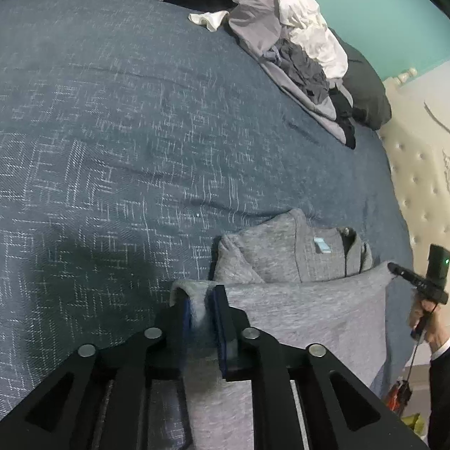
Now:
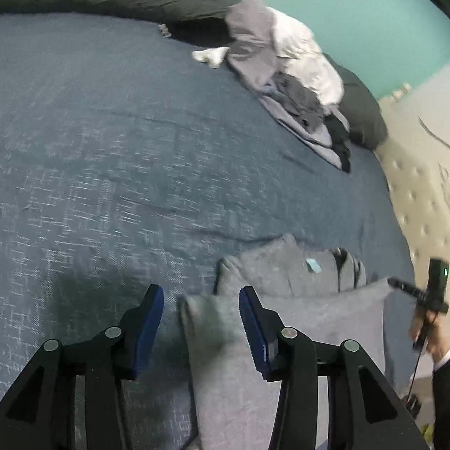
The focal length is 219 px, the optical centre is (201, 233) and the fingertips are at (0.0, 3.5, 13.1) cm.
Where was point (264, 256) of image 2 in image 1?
[270, 233]
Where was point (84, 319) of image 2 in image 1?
[48, 316]
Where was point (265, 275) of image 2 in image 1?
[271, 256]
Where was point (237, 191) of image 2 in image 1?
[237, 157]
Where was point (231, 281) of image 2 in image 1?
[230, 264]
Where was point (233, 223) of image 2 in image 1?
[233, 193]
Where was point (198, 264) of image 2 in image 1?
[191, 243]
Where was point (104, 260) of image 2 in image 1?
[72, 241]
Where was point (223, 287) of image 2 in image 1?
[221, 272]
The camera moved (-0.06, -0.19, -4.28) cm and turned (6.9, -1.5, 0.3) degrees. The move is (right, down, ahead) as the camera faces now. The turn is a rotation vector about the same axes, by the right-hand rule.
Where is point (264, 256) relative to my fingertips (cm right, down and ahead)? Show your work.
Same point in image 1: (270, 233)
Lens distortion: small
With the camera's turn undone = (270, 233) rotated by (-6.9, 1.5, -0.3) degrees = (277, 259)
Parallax in x = 277 - 264 = 13 px
Pixels from centre = 277 - 201 = 76 px
Depth = (focal length · move right - pixels from centre · move ahead) / parallax = (219 · (-0.06) - 76 · (-4.28)) / 13 = (-13.14 - (-325.28)) / 13 = 312.14 / 13 = 24.0 cm
Right of the camera ≈ 7.2 cm
Down from the camera ≈ 2.6 cm
From the fingertips = (right, down, depth) - fingertips = (7.2, 2.6, 24.0) - (0.0, 3.5, 13.1) = (7.2, -0.9, 10.9) cm
Between the fingers? no
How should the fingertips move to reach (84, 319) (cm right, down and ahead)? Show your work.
Same point in image 1: (48, 316)
Lens distortion: too large to triangulate
Depth ≈ 14.0 cm
Right of the camera ≈ -8.9 cm
Down from the camera ≈ 6.5 cm
From the fingertips = (right, down, depth) - fingertips = (-8.9, 6.5, 14.0) - (0.0, 3.5, 13.1) = (-8.9, 3.0, 0.9) cm
Between the fingers? no
